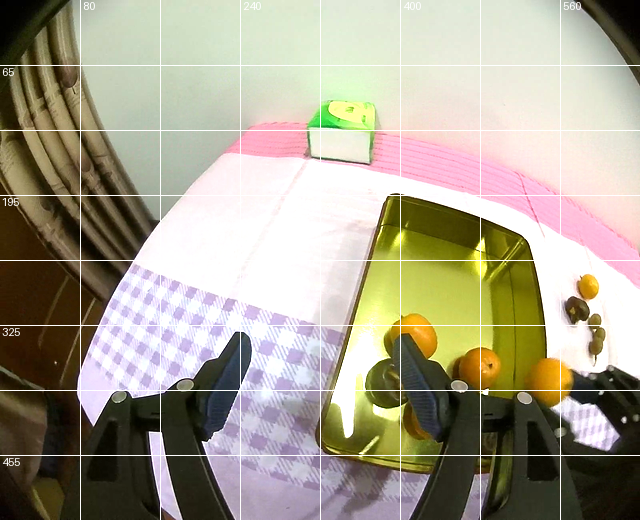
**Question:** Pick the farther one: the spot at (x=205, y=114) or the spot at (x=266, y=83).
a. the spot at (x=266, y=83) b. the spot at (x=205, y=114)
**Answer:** b

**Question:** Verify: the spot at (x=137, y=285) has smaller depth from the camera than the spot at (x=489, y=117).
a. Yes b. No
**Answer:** a

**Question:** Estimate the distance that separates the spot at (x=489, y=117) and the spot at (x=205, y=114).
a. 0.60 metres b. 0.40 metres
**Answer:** a

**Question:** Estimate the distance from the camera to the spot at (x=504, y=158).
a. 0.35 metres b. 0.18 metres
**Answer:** a

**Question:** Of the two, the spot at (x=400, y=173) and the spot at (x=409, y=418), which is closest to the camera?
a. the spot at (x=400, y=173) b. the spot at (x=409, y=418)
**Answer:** b

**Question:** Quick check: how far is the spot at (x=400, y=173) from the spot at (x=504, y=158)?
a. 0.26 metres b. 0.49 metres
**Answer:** a

